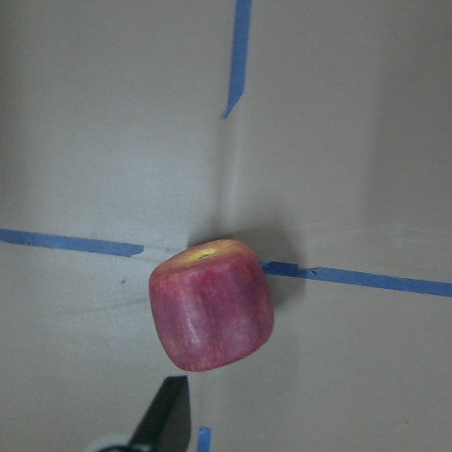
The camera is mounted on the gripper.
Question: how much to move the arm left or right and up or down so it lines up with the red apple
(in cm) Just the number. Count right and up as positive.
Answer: (-5.5, 0.6)

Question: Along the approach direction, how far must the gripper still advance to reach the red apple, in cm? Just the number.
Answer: 9.1

